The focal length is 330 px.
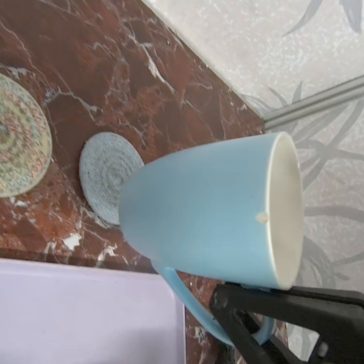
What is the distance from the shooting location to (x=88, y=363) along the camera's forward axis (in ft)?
0.98

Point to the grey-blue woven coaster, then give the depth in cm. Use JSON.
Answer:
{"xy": [105, 163], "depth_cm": 37.3}

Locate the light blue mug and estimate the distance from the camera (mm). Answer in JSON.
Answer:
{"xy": [209, 210], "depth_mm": 173}

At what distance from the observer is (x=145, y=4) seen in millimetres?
566

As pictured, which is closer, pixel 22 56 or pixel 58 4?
pixel 22 56

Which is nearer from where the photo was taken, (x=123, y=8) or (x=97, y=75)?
(x=97, y=75)

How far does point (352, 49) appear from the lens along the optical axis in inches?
28.66

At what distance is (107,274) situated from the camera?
340 mm

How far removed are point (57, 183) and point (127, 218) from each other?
5.64 inches

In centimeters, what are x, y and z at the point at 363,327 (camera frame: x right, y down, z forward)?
(8.0, 6.1, 15.1)

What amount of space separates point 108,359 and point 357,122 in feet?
2.47

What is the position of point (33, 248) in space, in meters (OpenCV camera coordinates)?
(-0.136, 0.056, 0.283)

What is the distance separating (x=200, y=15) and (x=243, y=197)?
53.6cm

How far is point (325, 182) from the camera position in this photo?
0.82m

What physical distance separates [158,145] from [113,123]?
0.09 m

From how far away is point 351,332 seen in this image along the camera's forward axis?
15.2cm

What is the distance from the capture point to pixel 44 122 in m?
0.31

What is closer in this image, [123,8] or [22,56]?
[22,56]

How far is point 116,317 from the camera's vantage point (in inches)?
13.35
